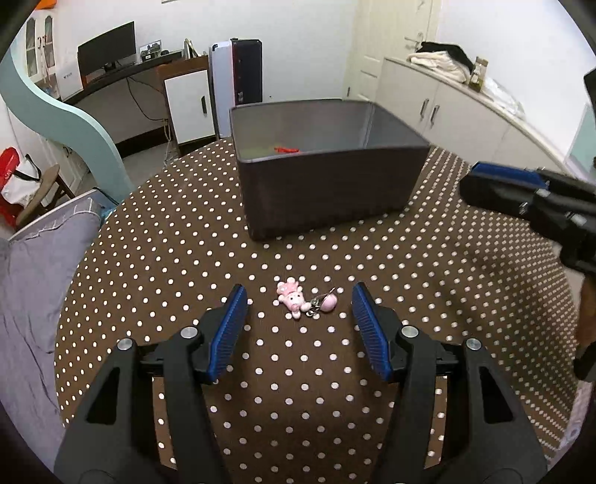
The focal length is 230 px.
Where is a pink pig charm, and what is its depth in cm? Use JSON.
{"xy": [290, 293], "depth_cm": 13.2}
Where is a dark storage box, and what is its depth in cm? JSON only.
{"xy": [358, 164], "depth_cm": 13.6}
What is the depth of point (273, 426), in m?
0.085
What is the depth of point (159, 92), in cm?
138.3
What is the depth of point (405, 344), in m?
0.068
